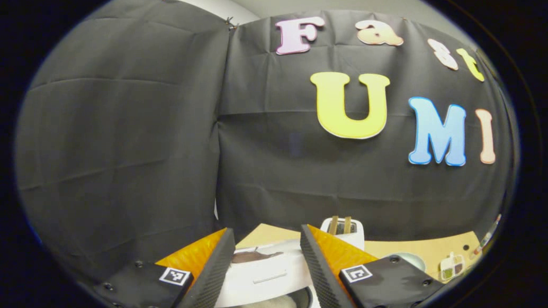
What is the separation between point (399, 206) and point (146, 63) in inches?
51.93

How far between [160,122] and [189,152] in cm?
21.7

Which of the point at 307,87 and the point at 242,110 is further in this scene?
the point at 242,110

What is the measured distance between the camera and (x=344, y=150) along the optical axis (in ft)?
2.125

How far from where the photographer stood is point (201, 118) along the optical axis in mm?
772

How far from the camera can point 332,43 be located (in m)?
0.626

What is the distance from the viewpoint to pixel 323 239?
4.45 inches

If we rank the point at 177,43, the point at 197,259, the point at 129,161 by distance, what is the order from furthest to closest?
the point at 177,43 > the point at 129,161 > the point at 197,259

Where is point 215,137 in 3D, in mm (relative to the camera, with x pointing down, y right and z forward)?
(-102, -312, 856)

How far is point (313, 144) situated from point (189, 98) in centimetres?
62.5

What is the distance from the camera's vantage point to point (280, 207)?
0.762 meters

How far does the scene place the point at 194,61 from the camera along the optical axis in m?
0.680

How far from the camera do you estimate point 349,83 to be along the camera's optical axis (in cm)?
62.5

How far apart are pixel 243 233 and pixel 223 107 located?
0.814 meters

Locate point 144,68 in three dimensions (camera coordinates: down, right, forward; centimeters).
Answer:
(-43.8, -55.5, 48.2)

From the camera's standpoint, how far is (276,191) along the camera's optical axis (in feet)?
2.515

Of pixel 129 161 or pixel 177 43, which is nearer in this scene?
pixel 129 161

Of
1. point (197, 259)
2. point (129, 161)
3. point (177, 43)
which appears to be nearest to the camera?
point (197, 259)

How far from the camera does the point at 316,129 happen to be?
68.6 centimetres

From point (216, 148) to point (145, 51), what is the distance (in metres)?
0.704

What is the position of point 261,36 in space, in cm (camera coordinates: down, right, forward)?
(-79.5, -6.0, 77.0)

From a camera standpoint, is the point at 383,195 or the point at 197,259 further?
the point at 383,195

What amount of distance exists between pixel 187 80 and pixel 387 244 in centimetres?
125.7
